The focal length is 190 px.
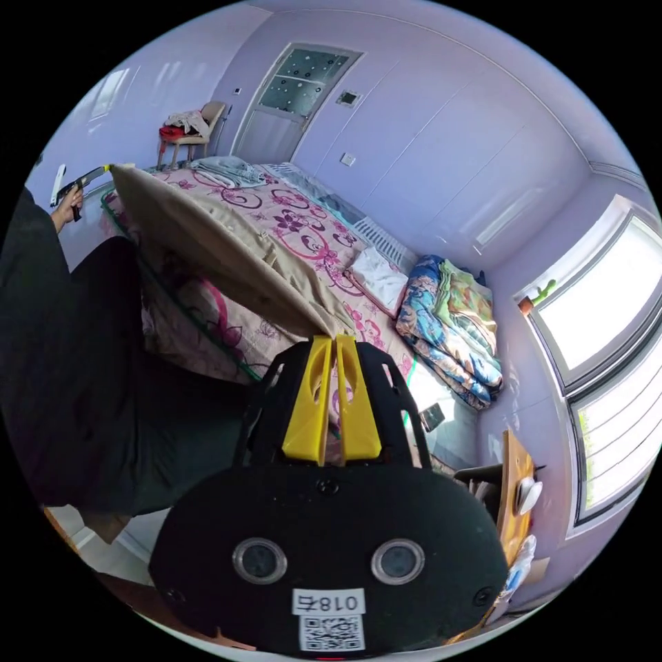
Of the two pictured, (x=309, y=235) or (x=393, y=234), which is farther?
(x=393, y=234)

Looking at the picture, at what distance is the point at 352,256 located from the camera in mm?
960

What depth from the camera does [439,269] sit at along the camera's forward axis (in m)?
1.186

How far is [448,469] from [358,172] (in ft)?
6.795

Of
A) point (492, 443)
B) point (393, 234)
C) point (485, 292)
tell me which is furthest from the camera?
point (393, 234)

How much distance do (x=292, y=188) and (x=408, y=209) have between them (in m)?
0.970

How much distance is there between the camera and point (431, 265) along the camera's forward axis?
1.201 m

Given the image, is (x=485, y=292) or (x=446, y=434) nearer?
(x=446, y=434)

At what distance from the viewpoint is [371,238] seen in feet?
4.226

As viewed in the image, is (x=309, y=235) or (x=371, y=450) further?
(x=309, y=235)

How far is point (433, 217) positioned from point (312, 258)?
127.5cm

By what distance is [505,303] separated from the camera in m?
1.035

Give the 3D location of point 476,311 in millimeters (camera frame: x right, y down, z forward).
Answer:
(835, -153, 957)

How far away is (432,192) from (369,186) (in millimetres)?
535

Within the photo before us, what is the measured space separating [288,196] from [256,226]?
487mm

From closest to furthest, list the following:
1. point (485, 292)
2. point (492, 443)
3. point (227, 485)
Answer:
point (227, 485)
point (492, 443)
point (485, 292)

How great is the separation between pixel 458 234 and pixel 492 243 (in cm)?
31.9

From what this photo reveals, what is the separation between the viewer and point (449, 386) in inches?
32.27

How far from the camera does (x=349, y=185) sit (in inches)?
55.52

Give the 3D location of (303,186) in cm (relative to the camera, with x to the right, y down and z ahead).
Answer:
(-23.2, -115.7, 122.1)

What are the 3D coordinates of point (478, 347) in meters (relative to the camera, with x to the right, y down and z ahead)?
(0.723, 0.052, 0.812)

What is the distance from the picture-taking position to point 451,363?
2.471 feet

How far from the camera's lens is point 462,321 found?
84.5 cm
